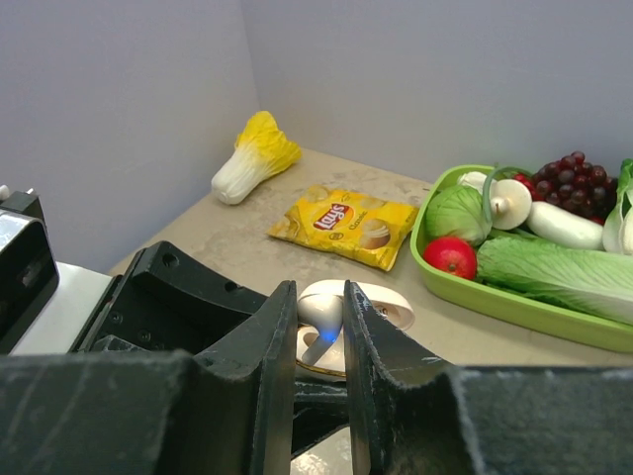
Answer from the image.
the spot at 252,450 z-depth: 0.06 m
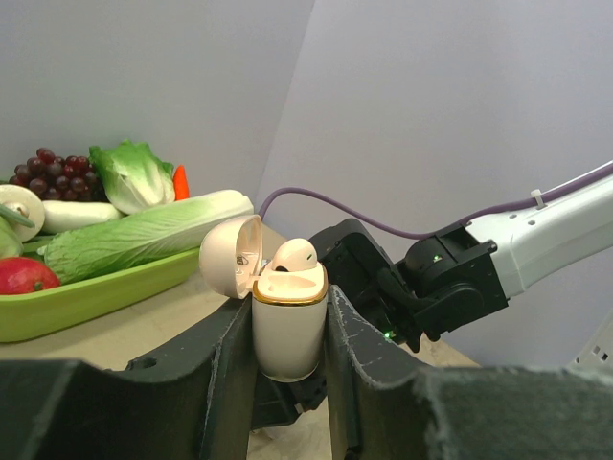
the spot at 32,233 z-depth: 0.49 m
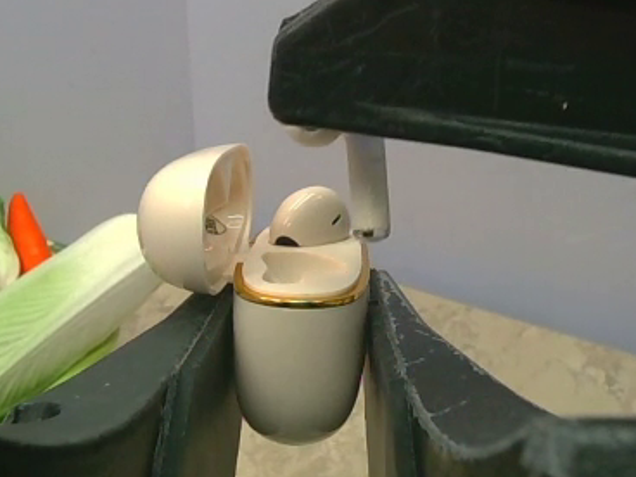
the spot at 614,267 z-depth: 0.69 m
